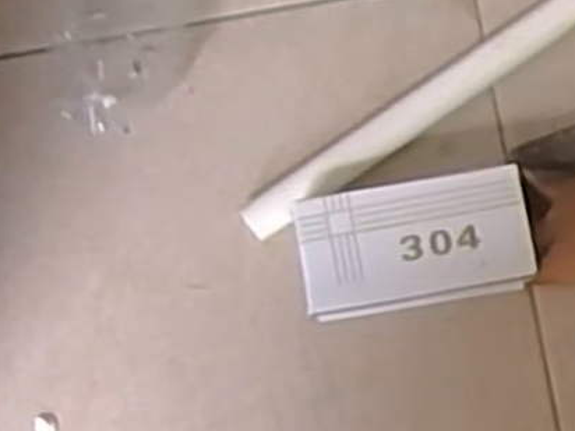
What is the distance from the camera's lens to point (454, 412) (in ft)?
1.83

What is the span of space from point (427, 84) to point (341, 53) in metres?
0.05

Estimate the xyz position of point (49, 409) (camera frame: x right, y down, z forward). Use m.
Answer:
(-0.119, 0.098, 0.571)

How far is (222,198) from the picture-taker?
0.58 metres

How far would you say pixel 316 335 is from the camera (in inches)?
22.27

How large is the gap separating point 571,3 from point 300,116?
150mm

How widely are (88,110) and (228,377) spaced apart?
0.482 ft

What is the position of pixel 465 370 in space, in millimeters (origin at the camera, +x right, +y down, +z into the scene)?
(90, 79, 559)

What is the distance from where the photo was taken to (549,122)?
0.57m

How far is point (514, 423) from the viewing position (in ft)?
1.82

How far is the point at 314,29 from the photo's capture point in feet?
1.94

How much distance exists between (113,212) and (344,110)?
0.13 metres

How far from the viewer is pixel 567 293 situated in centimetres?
55.6

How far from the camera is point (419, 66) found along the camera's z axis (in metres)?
0.58

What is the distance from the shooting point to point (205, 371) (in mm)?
568

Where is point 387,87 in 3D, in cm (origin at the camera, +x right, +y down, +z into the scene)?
(5.2, -6.6, 58.4)
